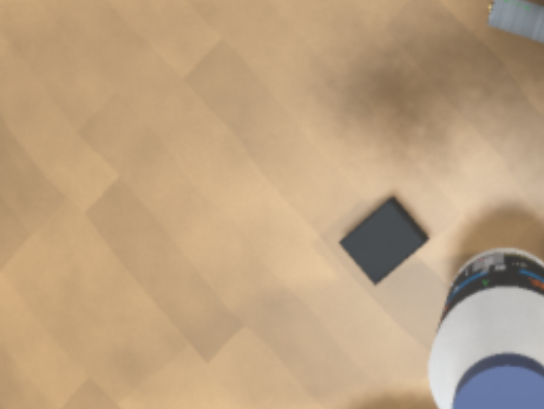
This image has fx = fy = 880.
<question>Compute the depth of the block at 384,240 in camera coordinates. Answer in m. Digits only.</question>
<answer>0.354</answer>
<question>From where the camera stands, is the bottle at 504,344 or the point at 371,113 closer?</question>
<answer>bottle at 504,344</answer>
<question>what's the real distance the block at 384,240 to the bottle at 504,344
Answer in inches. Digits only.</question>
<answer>4.9</answer>
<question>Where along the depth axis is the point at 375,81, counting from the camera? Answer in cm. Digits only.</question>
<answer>36.4</answer>
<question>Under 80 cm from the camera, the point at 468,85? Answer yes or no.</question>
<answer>yes</answer>
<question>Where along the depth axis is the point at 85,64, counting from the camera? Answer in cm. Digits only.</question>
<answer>39.8</answer>
